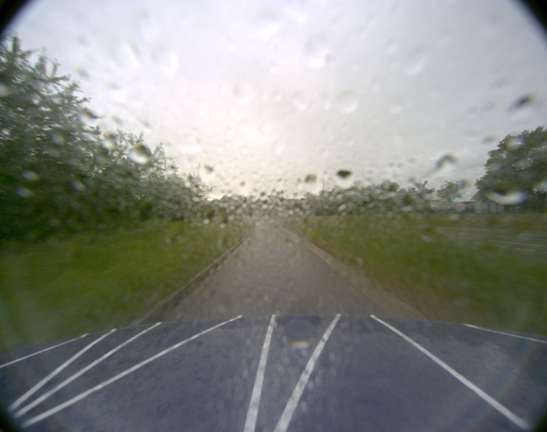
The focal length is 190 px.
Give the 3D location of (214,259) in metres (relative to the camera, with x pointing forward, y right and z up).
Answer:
(6.84, -2.14, -1.49)

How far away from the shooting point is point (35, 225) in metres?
7.91

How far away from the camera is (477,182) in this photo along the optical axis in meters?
29.3

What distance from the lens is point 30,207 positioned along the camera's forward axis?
7.00m

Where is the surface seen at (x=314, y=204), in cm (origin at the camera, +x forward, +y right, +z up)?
(6170, 1294, 429)

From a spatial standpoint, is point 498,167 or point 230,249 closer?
point 230,249

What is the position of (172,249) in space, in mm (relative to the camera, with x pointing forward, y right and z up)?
(6378, -3397, -1054)

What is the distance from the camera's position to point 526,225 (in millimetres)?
12694

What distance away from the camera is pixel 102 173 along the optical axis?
1053 cm

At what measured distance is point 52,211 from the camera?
26.9 feet

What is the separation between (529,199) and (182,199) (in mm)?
43493

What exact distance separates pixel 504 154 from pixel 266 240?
3464cm

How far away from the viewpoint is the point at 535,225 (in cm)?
1226

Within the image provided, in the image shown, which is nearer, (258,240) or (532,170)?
(258,240)

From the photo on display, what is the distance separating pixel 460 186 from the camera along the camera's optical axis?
29.4m

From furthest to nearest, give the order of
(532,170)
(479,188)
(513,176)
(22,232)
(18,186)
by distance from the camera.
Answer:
(479,188)
(513,176)
(532,170)
(22,232)
(18,186)

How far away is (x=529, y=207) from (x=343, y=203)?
28.3 meters

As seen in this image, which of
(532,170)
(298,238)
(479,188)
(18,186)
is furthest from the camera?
(479,188)

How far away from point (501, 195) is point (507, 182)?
2.02m

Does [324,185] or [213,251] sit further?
[324,185]

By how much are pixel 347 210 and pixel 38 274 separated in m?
52.4

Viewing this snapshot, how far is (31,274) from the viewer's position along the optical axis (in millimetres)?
3261

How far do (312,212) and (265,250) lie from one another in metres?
57.1
